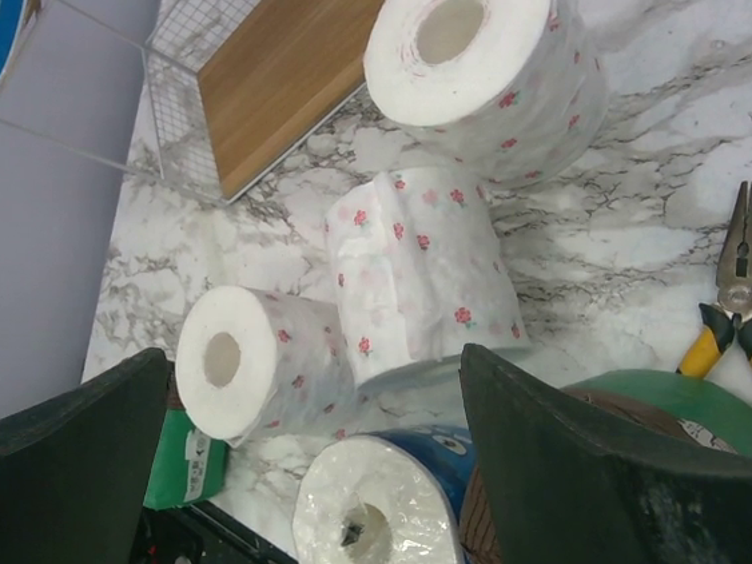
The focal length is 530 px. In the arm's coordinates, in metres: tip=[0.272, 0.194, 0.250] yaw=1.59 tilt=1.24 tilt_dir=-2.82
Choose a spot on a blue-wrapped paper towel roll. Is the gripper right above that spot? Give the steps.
Blue-wrapped paper towel roll: at (381, 493)
Where the gripper would land: (572, 391)
Gap right in the image ≈ -0.074 m
Gap up in the image ≈ -0.054 m
Image right, in the arm's axes = (cos(yaw), sin(yaw)) = (cos(1.59), sin(1.59)) = (-0.019, 1.000)
Image up, in the arm's axes = (-sin(yaw), cos(yaw)) = (-1.000, -0.019)
Move = gap right × image right + gap up × image up = -0.074 × (-0.019, 1.000) + (-0.054) × (-1.000, -0.019) = (0.055, -0.073) m
Target = tip + move = (0.272, 0.194) + (0.055, -0.073) = (0.327, 0.121) m
Distance to move = √(0.055² + (-0.073)²) = 0.091 m
Lined up (within 0.02 m)? 0.091 ≥ 0.02, so no
